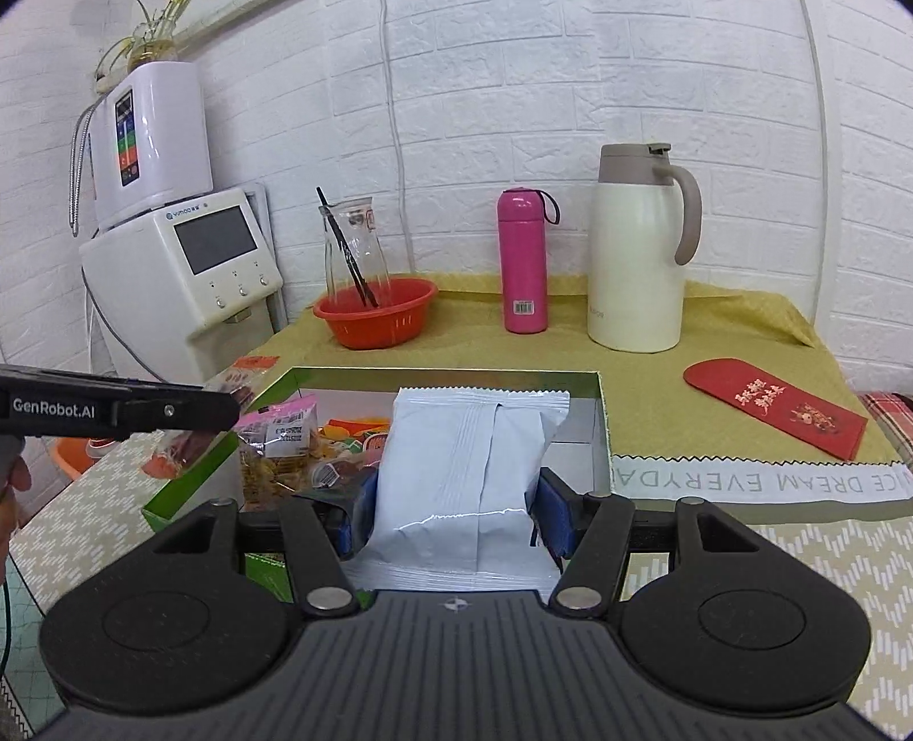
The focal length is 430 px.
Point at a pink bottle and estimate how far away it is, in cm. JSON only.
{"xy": [521, 207], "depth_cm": 52.6}
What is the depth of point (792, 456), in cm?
28.1
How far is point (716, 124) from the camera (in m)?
0.437
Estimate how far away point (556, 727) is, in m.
0.033
